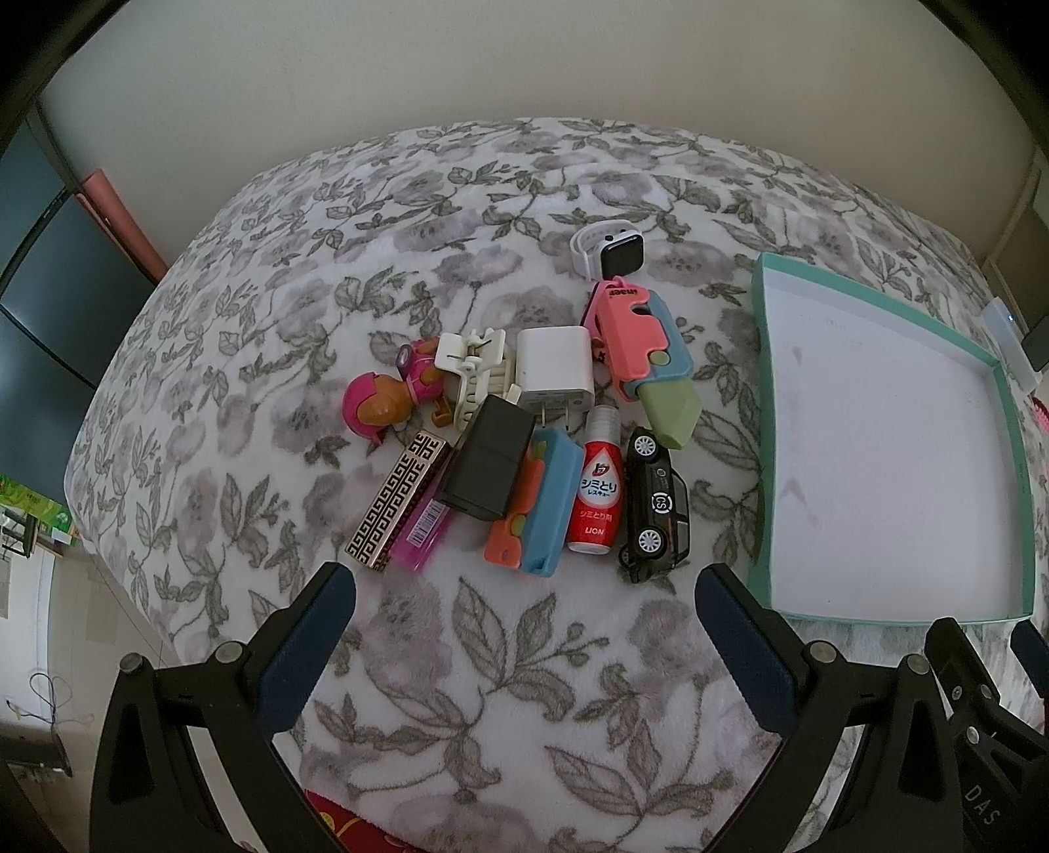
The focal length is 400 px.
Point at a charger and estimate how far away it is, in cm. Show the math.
Location: (555, 362)
Opposite edges: (516, 374), (592, 370)
Apparent size = √((592 - 516)² + (374 - 370)²) = 76 px
Real size ≈ 3.9 cm
Depth = focal length · real size / apparent size = 400 · 3.9 / 76 = 20.5 cm
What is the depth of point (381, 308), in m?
0.28
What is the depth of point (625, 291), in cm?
21.4
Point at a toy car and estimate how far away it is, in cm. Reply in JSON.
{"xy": [657, 496], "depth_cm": 16.7}
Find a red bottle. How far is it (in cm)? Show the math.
Location: (598, 499)
Opposite edges: (581, 476), (623, 484)
Apparent size = √((623 - 581)² + (484 - 476)²) = 43 px
Real size ≈ 2.0 cm
Depth = focal length · real size / apparent size = 400 · 2.0 / 43 = 18.6 cm
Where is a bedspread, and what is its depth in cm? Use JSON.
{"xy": [486, 706], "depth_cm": 16.6}
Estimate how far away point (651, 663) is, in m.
0.17
